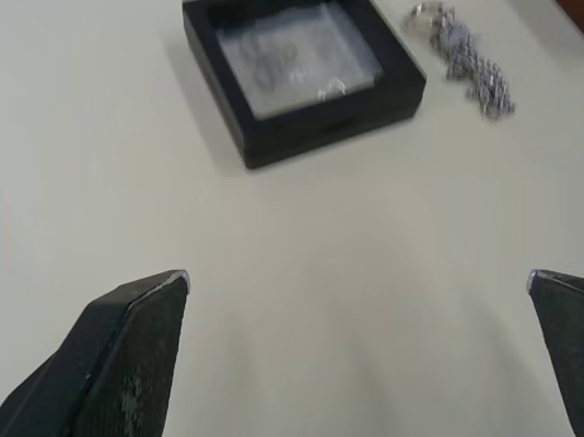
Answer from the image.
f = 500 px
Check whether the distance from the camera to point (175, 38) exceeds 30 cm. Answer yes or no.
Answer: no
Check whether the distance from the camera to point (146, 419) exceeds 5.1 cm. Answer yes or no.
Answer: yes
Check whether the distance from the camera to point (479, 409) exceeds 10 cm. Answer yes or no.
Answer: yes
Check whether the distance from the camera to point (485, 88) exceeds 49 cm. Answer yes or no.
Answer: no
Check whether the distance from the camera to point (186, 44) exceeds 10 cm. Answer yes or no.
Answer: yes
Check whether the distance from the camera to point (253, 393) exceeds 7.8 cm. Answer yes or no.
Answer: yes
